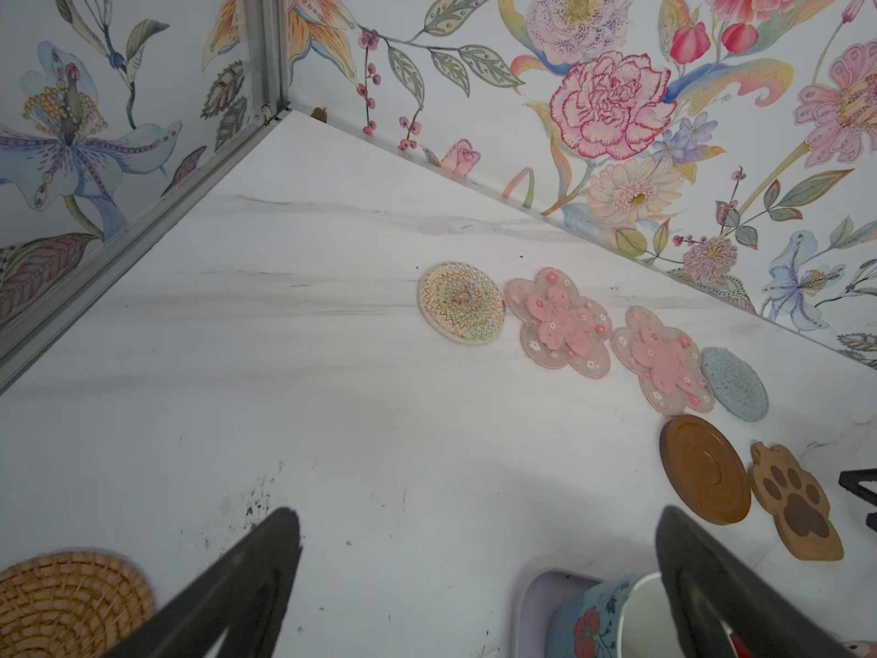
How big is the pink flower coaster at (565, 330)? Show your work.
True span ≈ 14.1 cm
Opposite edges: (543, 270), (582, 373)
Apparent span = sqrt((582 - 543)^2 + (373 - 270)^2) = 110 px
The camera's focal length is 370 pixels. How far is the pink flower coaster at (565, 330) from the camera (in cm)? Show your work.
Depth = focal length * true span / apparent span = 370 * 14.1 / 110 = 47.4 cm
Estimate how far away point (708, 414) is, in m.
0.468
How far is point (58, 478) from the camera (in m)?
0.228
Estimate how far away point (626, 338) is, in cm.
48.7
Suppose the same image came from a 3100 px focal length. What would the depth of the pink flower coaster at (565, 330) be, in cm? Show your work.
Depth = focal length * true span / apparent span = 3100 * 14.1 / 110 = 397.4 cm
